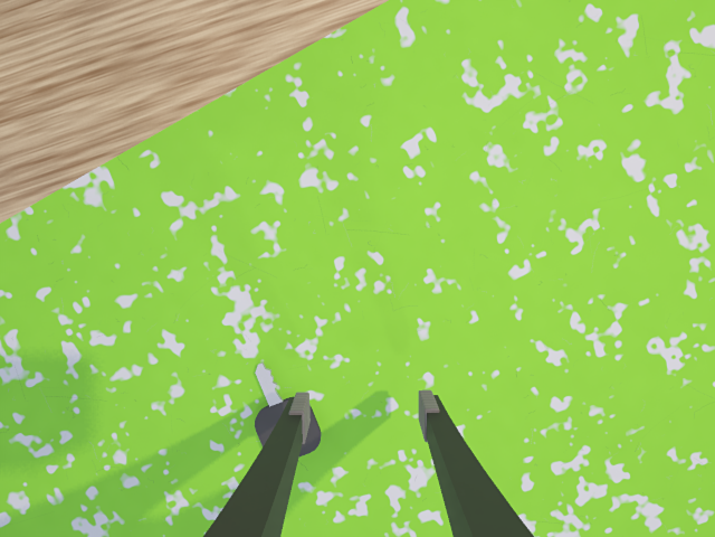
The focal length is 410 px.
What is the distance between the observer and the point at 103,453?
19.2cm

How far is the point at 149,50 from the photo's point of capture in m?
0.175

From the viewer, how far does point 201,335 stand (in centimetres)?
18.7

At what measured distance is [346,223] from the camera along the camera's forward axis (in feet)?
0.599

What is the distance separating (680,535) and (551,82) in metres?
0.222

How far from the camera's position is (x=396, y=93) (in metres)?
0.177

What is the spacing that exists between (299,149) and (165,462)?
0.513 ft

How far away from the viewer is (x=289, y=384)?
190 mm

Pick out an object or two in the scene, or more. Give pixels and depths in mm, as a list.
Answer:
- key [274,411]: 188 mm

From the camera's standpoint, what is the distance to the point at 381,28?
175mm

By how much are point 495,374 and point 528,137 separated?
0.350ft

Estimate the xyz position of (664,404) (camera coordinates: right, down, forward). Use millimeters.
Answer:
(143, 63, 193)

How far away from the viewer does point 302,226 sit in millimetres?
183

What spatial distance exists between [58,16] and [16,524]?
0.753 ft

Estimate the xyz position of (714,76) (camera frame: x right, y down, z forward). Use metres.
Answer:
(0.154, -0.083, 0.178)
